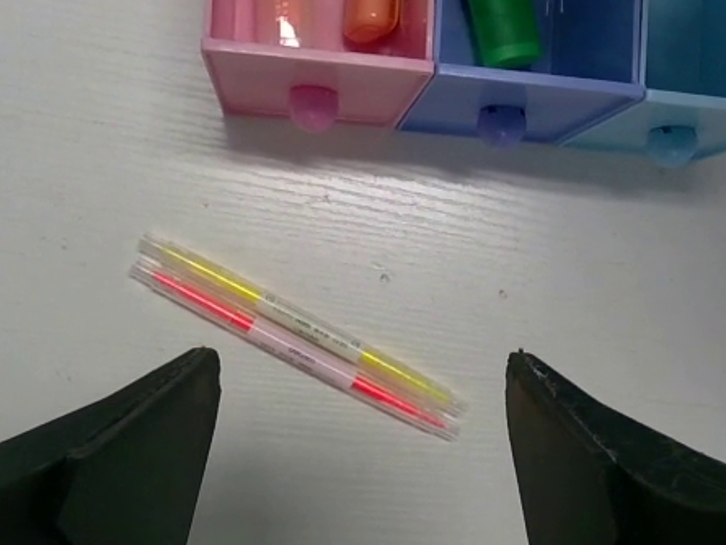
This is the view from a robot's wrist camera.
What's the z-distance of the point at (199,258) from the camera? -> 268 millimetres.
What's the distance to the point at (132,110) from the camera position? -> 269 millimetres.
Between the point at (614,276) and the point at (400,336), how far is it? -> 104 millimetres.
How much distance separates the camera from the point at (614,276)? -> 293 millimetres.
